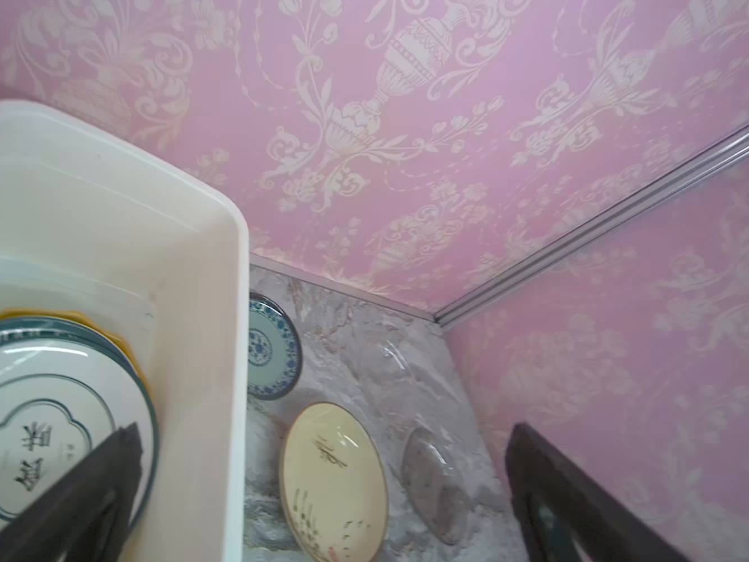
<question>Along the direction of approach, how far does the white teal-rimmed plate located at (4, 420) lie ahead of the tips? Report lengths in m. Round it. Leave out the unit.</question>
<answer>0.13</answer>
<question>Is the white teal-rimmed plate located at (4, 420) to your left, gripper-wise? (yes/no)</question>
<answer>Yes</answer>
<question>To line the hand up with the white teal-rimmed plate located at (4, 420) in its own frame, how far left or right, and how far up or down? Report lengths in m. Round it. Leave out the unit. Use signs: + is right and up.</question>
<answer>-0.24, -0.16</answer>
